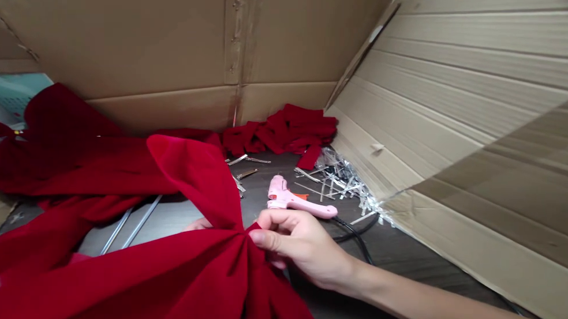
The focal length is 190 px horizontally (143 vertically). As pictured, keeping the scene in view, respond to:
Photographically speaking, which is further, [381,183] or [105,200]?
[381,183]

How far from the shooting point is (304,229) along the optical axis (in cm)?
19.8

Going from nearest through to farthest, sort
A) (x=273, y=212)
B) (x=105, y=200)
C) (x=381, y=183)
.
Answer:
(x=273, y=212), (x=105, y=200), (x=381, y=183)

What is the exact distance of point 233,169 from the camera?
39.7cm

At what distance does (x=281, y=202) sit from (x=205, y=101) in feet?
1.102

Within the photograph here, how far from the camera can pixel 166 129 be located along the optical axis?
0.394 metres

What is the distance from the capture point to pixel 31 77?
0.682 feet

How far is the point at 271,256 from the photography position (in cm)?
18.3

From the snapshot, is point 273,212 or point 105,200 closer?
point 273,212

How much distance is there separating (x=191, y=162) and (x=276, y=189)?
0.627 ft

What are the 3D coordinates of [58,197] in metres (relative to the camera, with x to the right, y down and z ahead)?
(-0.385, 0.089, 0.217)

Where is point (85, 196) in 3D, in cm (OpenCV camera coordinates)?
(-31.8, 8.2, 21.9)

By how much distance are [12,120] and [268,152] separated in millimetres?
578

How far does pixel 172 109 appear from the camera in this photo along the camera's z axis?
0.367 m

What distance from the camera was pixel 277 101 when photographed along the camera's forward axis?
505 mm

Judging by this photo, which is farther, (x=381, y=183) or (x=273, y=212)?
(x=381, y=183)

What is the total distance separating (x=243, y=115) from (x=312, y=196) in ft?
1.051

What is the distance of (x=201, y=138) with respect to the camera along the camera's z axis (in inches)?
17.86

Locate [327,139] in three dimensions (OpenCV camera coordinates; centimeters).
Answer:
(9.6, -6.5, 51.6)

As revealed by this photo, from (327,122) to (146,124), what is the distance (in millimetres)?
421

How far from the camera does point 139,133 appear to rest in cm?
34.8

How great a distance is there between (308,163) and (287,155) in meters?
0.053

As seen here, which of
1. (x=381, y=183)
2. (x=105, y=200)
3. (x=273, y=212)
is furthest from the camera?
(x=381, y=183)
